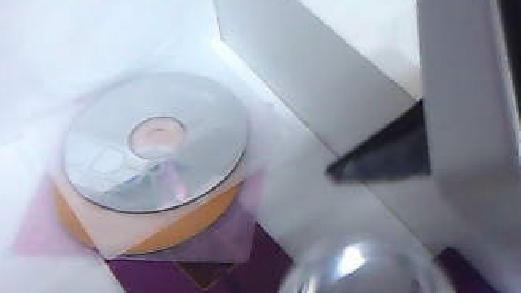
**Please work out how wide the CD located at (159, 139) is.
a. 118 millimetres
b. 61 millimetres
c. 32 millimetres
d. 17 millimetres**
a.

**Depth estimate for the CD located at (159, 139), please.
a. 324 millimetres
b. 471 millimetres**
b.

